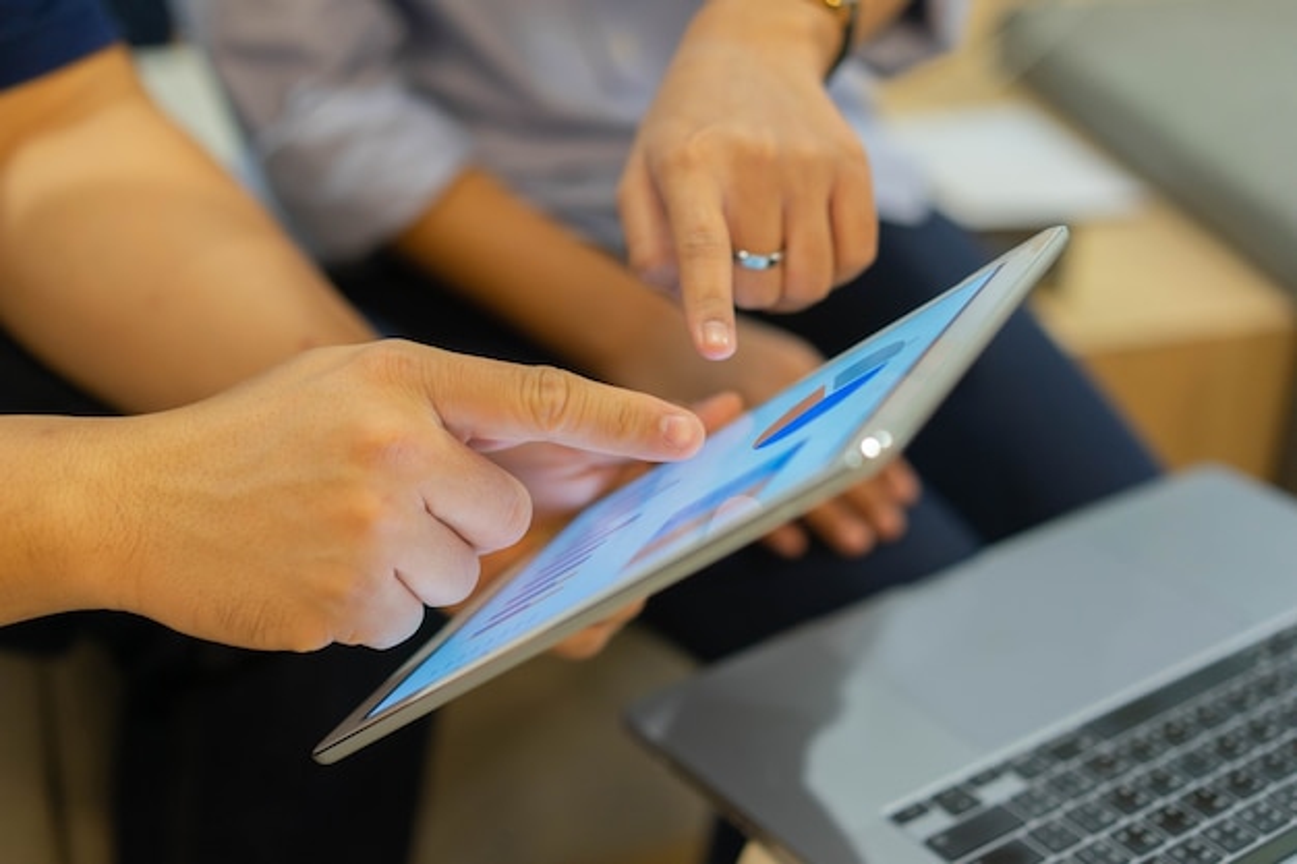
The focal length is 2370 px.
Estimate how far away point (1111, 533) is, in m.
0.891
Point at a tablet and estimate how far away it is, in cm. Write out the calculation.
Position in the image: (713, 496)
Endpoints: (315, 757), (1061, 247)
Span in the image = sqrt((1061 - 315)^2 + (757 - 247)^2) = 904 px
True span: about 23.5 cm
Depth = focal length * true span / span in the image = 2370 * 23.5 / 904 = 61.6 cm
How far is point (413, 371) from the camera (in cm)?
63.9
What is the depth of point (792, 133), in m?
0.772
